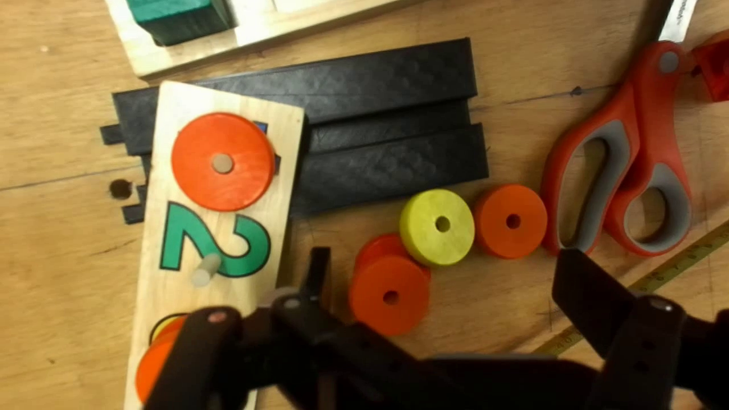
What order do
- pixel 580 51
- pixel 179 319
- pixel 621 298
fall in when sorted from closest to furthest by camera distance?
pixel 621 298
pixel 179 319
pixel 580 51

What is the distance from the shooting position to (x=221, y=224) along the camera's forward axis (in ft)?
0.54

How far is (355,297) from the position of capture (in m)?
0.18

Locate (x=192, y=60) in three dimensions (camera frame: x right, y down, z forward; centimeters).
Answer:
(-7.1, -6.0, 17.1)

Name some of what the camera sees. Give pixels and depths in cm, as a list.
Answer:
- yellow disc (437,228): 18.9 cm
- orange disc (222,162): 15.1 cm
- table (56,256): 18.4 cm

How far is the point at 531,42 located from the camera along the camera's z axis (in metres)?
0.20

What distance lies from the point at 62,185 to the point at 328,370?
0.516 feet

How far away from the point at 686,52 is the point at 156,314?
282 mm

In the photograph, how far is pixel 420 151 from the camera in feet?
0.62

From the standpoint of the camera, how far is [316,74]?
0.17 metres

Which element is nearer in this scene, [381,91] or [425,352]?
[381,91]

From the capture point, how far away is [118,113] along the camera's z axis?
0.547ft

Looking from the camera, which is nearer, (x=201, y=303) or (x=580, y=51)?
(x=201, y=303)

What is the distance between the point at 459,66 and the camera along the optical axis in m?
0.18

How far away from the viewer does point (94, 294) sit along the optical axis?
187mm

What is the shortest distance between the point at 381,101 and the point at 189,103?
3.04 inches

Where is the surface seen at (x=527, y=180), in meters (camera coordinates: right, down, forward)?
(0.081, -0.014, 0.211)

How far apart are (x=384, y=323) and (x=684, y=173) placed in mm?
169
